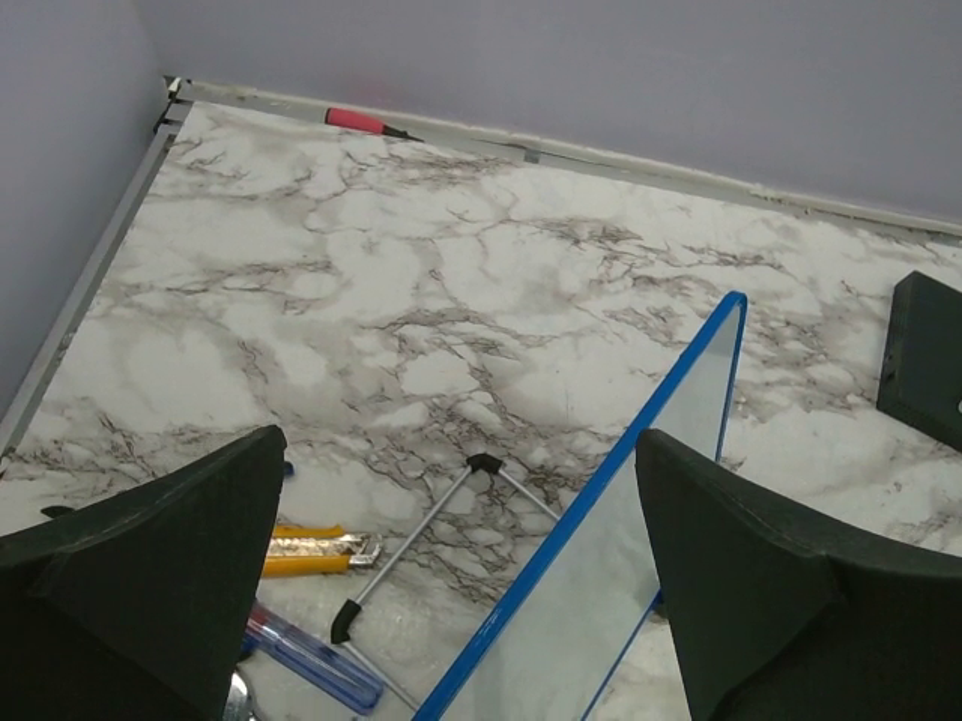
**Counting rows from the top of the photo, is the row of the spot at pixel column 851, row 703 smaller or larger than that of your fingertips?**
larger

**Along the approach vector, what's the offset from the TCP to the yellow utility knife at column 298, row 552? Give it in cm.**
roughly 6.6 cm

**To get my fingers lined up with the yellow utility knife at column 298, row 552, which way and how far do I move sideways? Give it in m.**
left 0.110 m

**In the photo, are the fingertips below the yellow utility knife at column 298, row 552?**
no

